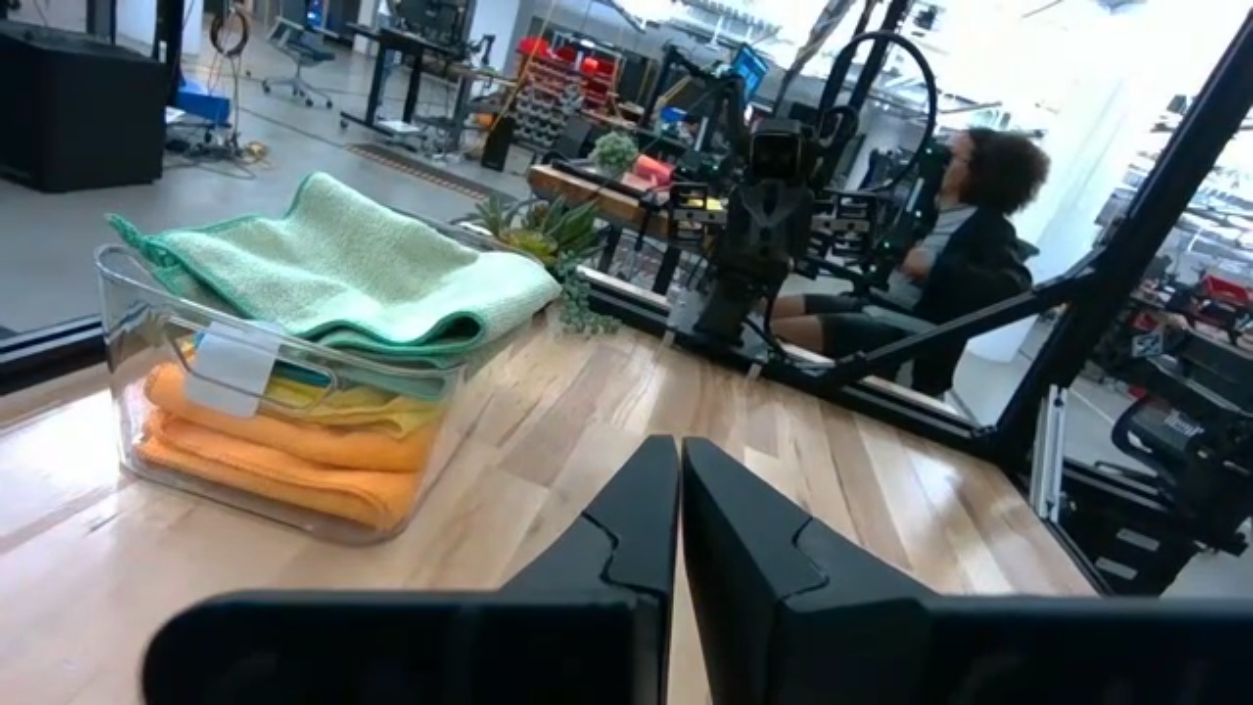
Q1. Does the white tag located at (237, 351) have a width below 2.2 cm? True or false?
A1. false

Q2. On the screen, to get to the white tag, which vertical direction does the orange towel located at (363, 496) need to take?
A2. up

